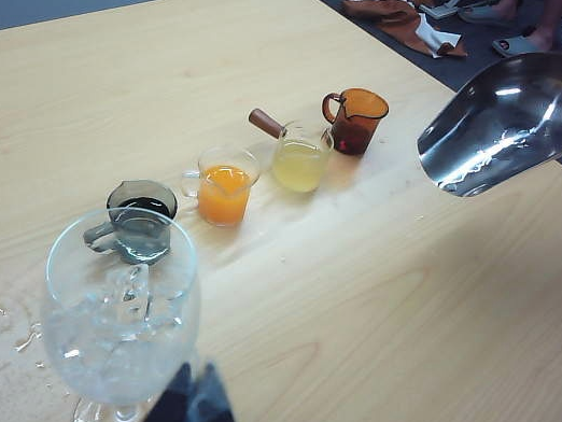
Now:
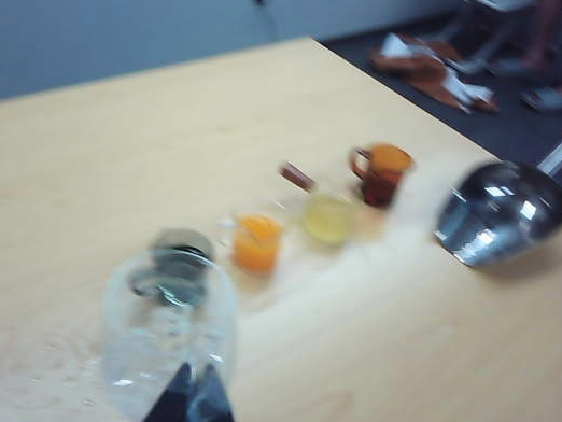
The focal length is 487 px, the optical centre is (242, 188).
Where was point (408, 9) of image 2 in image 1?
out of view
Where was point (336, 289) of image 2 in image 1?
[306, 240]
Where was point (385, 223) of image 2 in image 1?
[357, 170]
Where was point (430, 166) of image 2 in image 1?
[403, 111]
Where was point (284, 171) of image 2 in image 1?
[253, 117]
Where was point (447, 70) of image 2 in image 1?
[419, 15]
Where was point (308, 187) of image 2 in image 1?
[278, 134]
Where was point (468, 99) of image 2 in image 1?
[438, 45]
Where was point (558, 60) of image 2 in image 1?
[529, 7]
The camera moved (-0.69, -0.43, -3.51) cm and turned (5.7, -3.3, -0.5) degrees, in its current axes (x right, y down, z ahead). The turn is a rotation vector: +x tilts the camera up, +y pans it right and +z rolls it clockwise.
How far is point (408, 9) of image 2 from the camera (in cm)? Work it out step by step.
Same point in image 1: out of view, so can't triangulate
Depth by eye ≈ 309.1 cm
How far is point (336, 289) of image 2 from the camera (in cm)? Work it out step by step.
Same point in image 1: (306, 240)
Lens distortion: small
With the camera's turn undone = (306, 240) rotated by (-5.7, 3.3, 0.5) degrees = (335, 291)
Parallax in y = 291 - 289 = 2 px, too small to triangulate
Depth by eye ≈ 52.1 cm
